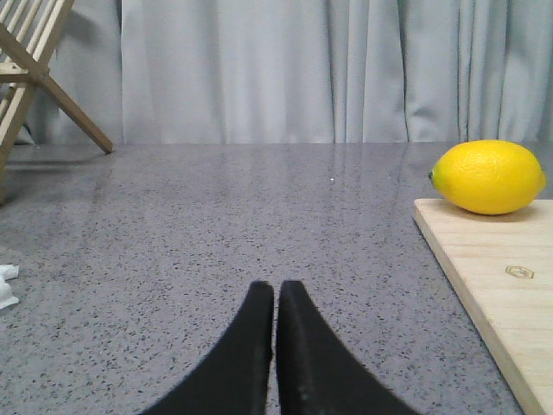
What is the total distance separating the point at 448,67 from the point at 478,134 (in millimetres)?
125

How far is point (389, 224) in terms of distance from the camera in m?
0.405

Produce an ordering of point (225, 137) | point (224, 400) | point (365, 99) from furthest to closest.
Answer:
point (225, 137)
point (365, 99)
point (224, 400)

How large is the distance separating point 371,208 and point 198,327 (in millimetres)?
239

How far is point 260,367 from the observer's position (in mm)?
75

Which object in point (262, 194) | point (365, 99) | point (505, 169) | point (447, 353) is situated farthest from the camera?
point (365, 99)

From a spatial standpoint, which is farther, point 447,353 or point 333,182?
point 333,182

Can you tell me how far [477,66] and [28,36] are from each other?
2.122ft

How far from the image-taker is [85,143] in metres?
0.752

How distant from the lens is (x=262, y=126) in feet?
2.417

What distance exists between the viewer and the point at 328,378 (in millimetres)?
72

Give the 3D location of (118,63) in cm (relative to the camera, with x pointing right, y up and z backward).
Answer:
(-25.8, 20.6, -69.9)

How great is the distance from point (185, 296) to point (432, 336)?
0.535 feet

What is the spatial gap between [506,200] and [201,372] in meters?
0.340

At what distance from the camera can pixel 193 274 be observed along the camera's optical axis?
32.7cm

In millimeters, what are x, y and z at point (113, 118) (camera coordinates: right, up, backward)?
(-280, 123, -733)

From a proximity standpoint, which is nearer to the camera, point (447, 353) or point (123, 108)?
point (447, 353)

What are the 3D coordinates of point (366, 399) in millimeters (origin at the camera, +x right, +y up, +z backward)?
(14, -32, -66)

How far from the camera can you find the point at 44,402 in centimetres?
21.6

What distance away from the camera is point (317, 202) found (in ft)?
1.525

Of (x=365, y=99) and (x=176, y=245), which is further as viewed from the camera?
(x=365, y=99)

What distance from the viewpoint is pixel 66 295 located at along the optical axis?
0.307 metres

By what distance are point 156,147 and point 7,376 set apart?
519 millimetres
